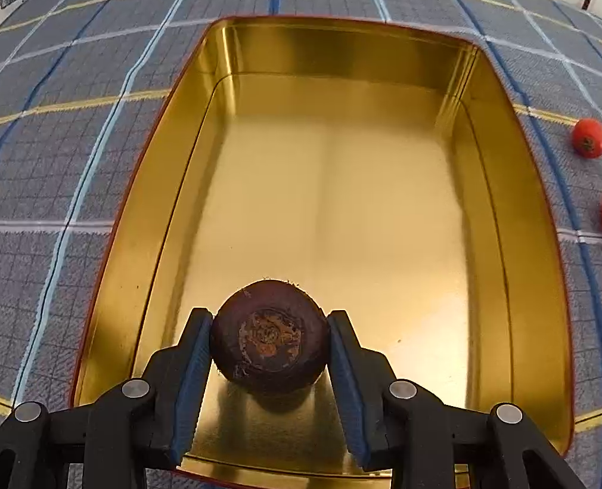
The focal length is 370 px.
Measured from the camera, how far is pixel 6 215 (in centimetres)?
18.3

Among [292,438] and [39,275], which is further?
[39,275]

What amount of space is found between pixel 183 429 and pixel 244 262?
10.8cm

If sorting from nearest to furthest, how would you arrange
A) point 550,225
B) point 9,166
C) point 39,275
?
point 550,225
point 39,275
point 9,166

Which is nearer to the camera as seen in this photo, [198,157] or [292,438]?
[292,438]

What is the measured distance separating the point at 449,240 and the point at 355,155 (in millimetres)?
72

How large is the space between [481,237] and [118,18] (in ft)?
1.27

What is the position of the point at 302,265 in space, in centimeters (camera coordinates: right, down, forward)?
(0.1, 1.0, 17.4)

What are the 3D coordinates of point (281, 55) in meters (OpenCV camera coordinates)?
(-0.011, -0.125, 0.220)

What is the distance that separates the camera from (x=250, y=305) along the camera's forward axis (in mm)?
112

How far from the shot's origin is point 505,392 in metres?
0.14

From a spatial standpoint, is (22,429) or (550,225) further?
(550,225)

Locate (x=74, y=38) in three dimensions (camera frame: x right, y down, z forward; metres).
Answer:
(-0.232, -0.213, 0.282)

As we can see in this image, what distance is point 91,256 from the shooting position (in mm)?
172

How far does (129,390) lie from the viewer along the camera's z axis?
0.07m

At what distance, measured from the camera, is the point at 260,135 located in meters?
0.21

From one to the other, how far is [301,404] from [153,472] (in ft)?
0.24

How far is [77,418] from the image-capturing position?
0.07m

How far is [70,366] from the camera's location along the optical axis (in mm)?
143

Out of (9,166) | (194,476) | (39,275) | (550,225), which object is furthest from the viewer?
(9,166)

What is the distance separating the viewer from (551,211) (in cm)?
13.1

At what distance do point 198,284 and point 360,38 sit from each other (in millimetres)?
177

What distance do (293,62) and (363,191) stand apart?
0.342 ft
